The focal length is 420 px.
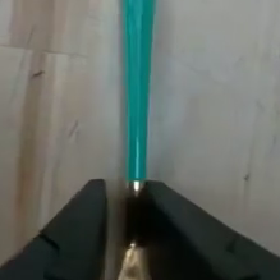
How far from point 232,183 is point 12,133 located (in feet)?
0.178

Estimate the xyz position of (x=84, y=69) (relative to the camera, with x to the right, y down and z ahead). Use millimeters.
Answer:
(-13, -17, 97)

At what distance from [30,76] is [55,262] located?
4.8 cm

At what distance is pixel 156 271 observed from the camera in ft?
0.305

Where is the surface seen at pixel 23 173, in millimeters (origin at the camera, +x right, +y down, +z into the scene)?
(-28, 8, 95)

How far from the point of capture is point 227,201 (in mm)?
104

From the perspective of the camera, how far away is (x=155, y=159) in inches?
3.95

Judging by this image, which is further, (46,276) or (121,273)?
(121,273)

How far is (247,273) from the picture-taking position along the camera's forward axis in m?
0.064

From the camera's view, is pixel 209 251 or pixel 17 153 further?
pixel 17 153

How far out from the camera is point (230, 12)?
0.340 feet

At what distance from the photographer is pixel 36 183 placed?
96 millimetres

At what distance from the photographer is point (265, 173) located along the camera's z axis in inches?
4.16

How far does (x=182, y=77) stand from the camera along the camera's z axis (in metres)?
0.101

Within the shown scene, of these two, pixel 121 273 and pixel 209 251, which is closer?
pixel 209 251

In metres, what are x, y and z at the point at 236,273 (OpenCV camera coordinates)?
(0.014, 0.020, 0.064)

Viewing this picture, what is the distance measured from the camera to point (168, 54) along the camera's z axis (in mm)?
100

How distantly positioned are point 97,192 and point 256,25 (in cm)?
5.6

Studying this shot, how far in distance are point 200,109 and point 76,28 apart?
0.116 ft

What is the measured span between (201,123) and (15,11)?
52 millimetres

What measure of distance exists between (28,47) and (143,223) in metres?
0.050
